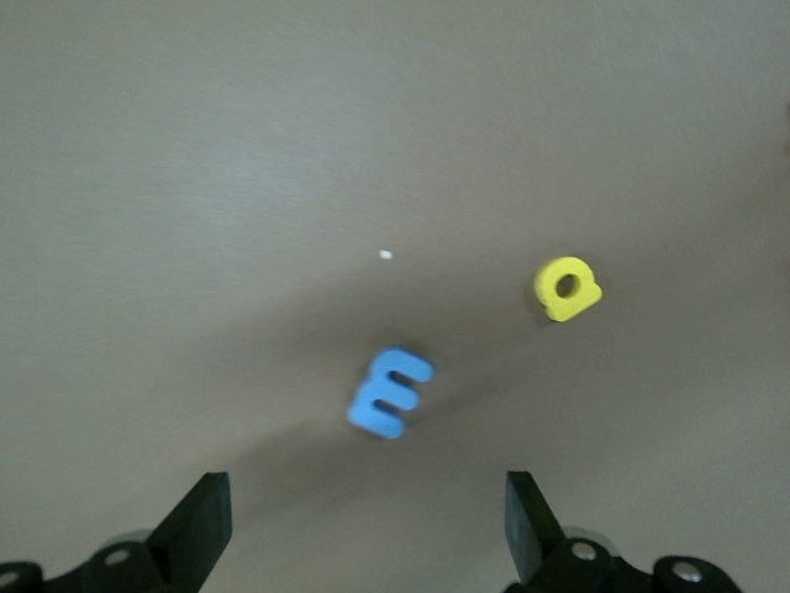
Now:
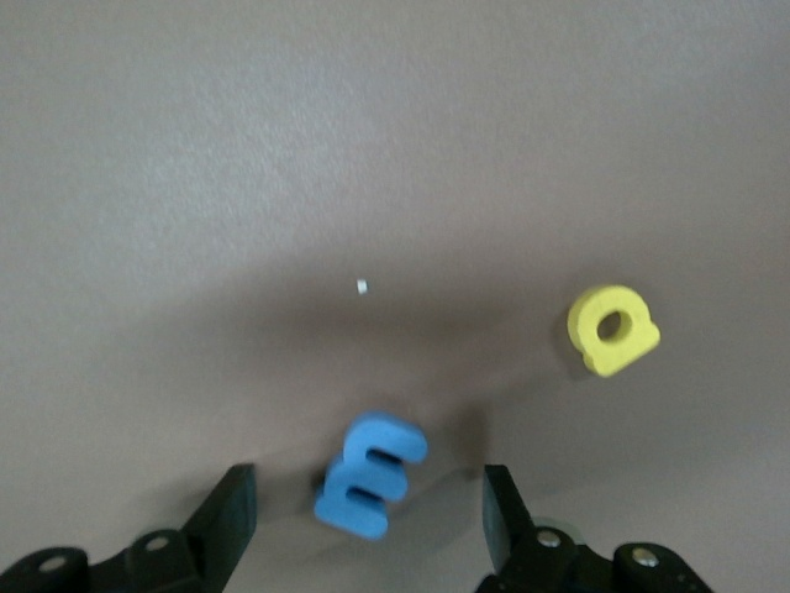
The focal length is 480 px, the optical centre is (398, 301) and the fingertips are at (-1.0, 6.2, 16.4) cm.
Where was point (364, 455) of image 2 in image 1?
[386, 375]
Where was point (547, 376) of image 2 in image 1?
[519, 322]
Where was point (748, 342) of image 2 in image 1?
[668, 298]
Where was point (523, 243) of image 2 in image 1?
[502, 225]
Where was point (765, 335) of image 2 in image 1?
[681, 293]
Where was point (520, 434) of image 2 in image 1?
[500, 364]
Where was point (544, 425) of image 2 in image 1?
[518, 358]
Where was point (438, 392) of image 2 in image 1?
[440, 332]
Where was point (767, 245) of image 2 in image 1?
[681, 228]
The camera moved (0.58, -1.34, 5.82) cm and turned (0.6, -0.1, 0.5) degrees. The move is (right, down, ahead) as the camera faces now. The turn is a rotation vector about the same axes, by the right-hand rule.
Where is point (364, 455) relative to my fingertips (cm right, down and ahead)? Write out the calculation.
Match in image 1: (386, 375)
Lens distortion: small
Corrected for the turn = (386, 375) rotated by (-0.6, 0.1, -0.5) degrees = (387, 380)
Disparity in y = 380 - 455 = -75 px
Pixels from centre = 380 - 301 = 79 px
Depth = (focal length * move down - pixels from centre * move ahead) / disparity = (480 * (-1.34) - 79 * 5.82) / (-75) = (-643.2 - 459.78) / (-75) = -1102.98 / (-75) = 14.7 cm
Right of the camera = (x - centre x) * depth / focal length = (364 - 398) * 14.7 / 480 = -1.0 cm
Down from the camera = (y - centre y) * depth / focal length = (455 - 301) * 14.7 / 480 = 4.7 cm
From the fingertips = (right, down, depth) - fingertips = (-1.0, 4.7, 14.7) - (-1.0, 6.2, 16.4) = (0.0, -1.5, -1.7) cm
If I closed now, would that point be between the fingertips? maybe
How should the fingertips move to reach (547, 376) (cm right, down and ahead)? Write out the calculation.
Match in image 1: (519, 322)
Lens distortion: small
Corrected for the turn = (519, 322) rotated by (-0.6, 0.1, -0.5) degrees = (520, 326)
Disparity in y = 326 - 376 = -50 px
Pixels from centre = 326 - 301 = 25 px
Depth = (focal length * move down - pixels from centre * move ahead) / disparity = (480 * (-1.34) - 25 * 5.82) / (-50) = (-643.2 - 145.5) / (-50) = -788.7 / (-50) = 15.8 cm
Right of the camera = (x - centre x) * depth / focal length = (547 - 398) * 15.8 / 480 = 4.9 cm
Down from the camera = (y - centre y) * depth / focal length = (376 - 301) * 15.8 / 480 = 2.5 cm
From the fingertips = (right, down, depth) - fingertips = (4.9, 2.5, 15.8) - (-1.0, 6.2, 16.4) = (5.9, -3.7, -0.6) cm
If I closed now, would that point be between the fingertips? no
